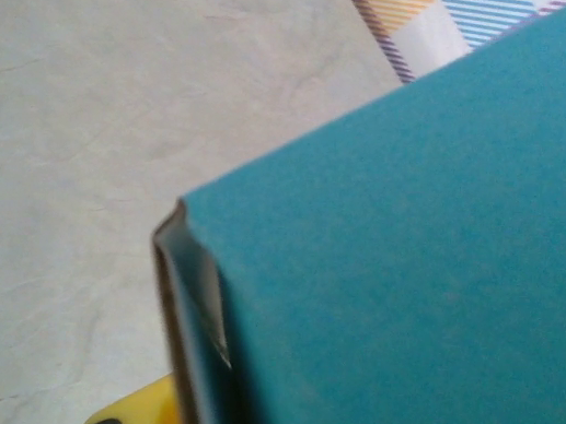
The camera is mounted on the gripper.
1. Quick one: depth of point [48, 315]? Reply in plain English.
The distance from the camera to point [48, 315] is 23.9cm.
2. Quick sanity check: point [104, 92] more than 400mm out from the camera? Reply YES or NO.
NO
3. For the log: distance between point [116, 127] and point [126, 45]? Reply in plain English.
Point [126, 45] lies at a distance from point [116, 127] of about 7.6cm.
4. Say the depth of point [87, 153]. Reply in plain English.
The estimated depth of point [87, 153] from the camera is 28.5cm.
